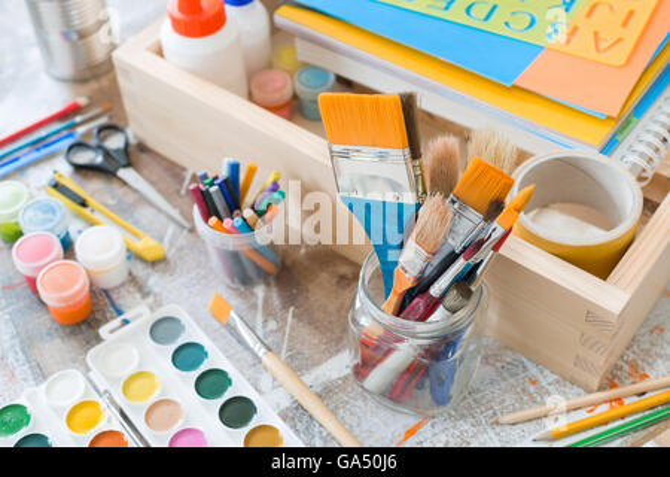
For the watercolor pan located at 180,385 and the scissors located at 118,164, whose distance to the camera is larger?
scissors
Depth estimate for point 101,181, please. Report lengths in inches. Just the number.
41.2
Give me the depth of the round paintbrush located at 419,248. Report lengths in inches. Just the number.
31.2
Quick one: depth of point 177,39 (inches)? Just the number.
38.3
